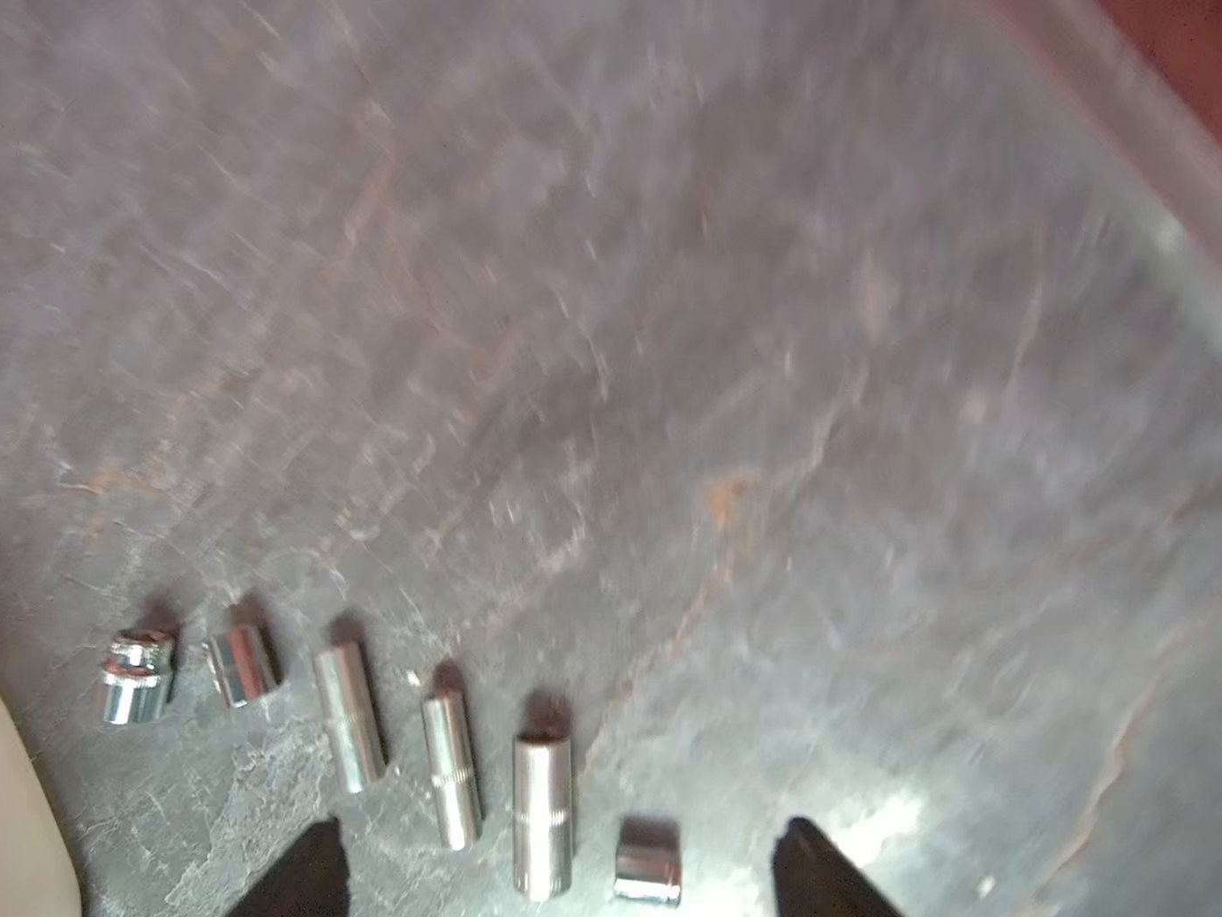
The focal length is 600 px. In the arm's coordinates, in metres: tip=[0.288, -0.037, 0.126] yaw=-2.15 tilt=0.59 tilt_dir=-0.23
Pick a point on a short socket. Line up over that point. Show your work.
Short socket: at (647, 862)
Going straight down, the gripper lands at: (628, 709)
Offset right in the picture ≈ 0.007 m
Offset up in the picture ≈ -0.048 m
Picture right, in the arm's axes = (cos(yaw), sin(yaw)) = (cos(-2.15), sin(-2.15)) = (-0.547, -0.837)
Picture up, in the arm's axes = (-sin(yaw), cos(yaw)) = (0.837, -0.547)
Move = offset right × picture right + offset up × picture up = 0.007 × (-0.547, -0.837) + (-0.048) × (0.837, -0.547) = (-0.044, 0.020) m
New position = tip + move = (0.288, -0.037) + (-0.044, 0.020) = (0.244, -0.017) m
Distance to move = √((-0.044)² + 0.020²) = 0.048 m
Lined up before moving (within 0.02 m)? 0.048 ≥ 0.02, so no
